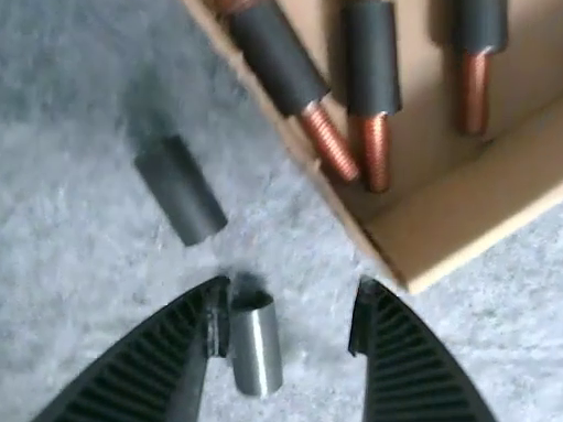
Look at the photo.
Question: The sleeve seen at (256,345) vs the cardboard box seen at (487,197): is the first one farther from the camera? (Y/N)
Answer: Y.

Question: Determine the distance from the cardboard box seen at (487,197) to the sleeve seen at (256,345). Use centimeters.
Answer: 9cm.

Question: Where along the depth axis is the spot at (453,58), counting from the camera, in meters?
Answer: 0.17m.

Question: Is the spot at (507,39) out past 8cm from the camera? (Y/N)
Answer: Y.

